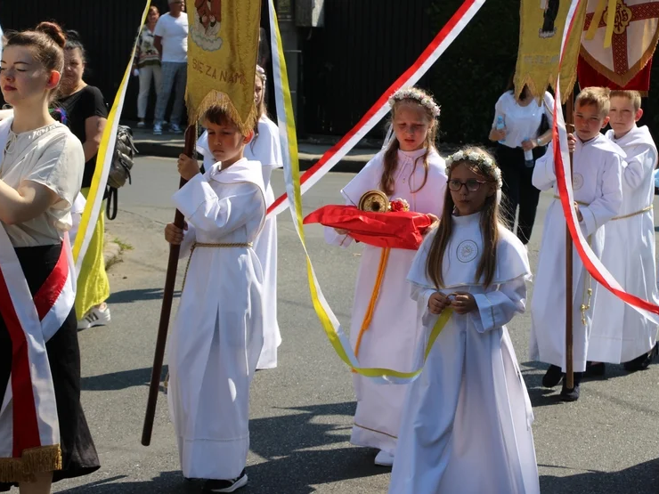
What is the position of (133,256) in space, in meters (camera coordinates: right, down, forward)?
(-1.76, 0.09, 9.85)

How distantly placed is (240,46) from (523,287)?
5.06ft

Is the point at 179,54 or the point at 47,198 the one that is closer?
the point at 47,198

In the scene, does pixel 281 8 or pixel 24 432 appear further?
pixel 281 8

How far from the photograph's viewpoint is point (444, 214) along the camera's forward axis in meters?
4.56

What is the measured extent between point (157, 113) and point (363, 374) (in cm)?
1380

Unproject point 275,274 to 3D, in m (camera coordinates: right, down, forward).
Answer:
(-0.35, 0.18, 7.19)

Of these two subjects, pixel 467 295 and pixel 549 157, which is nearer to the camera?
pixel 467 295

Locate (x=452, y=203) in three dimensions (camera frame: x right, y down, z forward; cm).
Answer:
(52, -18, 463)

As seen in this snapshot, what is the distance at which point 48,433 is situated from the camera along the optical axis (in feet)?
13.4

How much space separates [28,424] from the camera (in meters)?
4.04

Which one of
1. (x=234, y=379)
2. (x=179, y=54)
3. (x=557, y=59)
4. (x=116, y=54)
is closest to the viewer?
(x=234, y=379)

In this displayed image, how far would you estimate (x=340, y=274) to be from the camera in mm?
9321

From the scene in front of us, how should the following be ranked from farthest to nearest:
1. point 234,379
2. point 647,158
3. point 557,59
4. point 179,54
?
1. point 179,54
2. point 647,158
3. point 557,59
4. point 234,379

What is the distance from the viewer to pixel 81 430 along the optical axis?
4245 mm

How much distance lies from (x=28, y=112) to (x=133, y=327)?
3.72 meters

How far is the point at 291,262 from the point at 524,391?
5346 mm

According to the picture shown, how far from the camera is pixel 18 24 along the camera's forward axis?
20.9 m

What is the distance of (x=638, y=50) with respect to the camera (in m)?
6.58

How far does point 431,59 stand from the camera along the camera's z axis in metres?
5.98

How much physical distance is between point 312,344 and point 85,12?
46.9ft

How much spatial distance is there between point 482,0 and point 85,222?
245 centimetres

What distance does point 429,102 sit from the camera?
5409 millimetres
